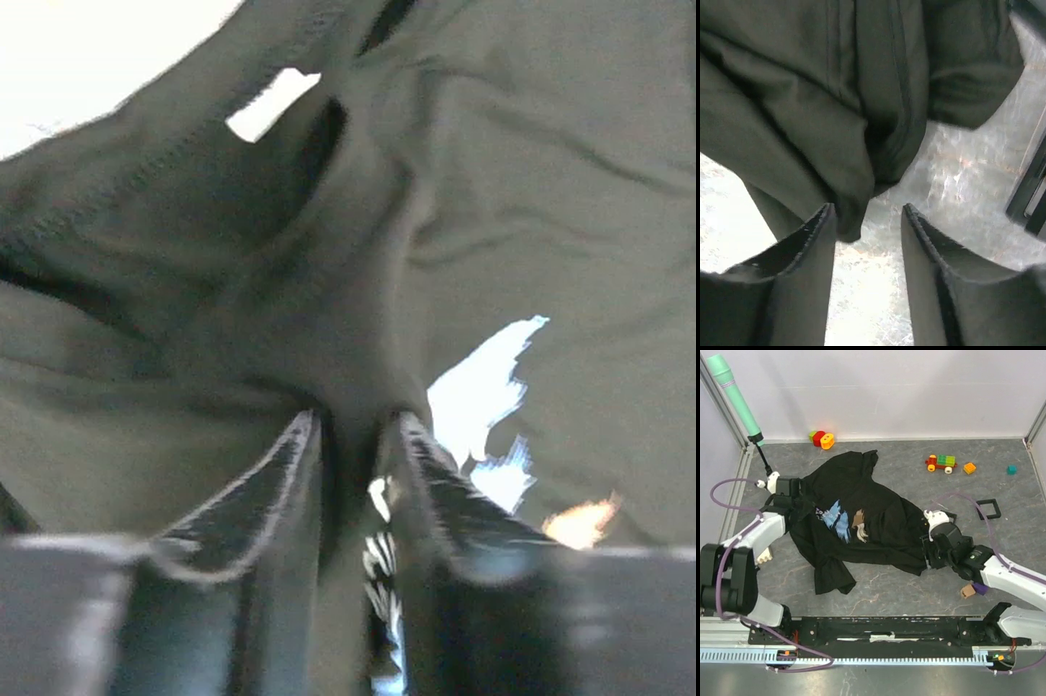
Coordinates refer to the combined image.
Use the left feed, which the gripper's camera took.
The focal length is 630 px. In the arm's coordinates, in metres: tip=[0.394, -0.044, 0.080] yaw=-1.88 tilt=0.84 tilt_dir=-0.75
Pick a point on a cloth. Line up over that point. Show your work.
Cloth: pixel (351, 436)
Where the gripper would land: (310, 402)
Gap right in the picture ≈ 0.009 m
Gap up in the picture ≈ -0.009 m
Picture right, in the arm's axes = (cos(yaw), sin(yaw)) = (cos(-1.88), sin(-1.88)) = (-0.304, -0.953)
Picture up, in the arm's axes = (-sin(yaw), cos(yaw)) = (0.953, -0.304)
Move = gap right × picture right + gap up × picture up = 0.009 × (-0.304, -0.953) + (-0.009) × (0.953, -0.304) = (-0.011, -0.006) m
Goal = tip + move = (0.394, -0.044) + (-0.011, -0.006) = (0.383, -0.050) m
Length of the move = √((-0.011)² + (-0.006)²) = 0.013 m
Lined up before the move (within 0.02 m)? 0.013 < 0.02, so yes
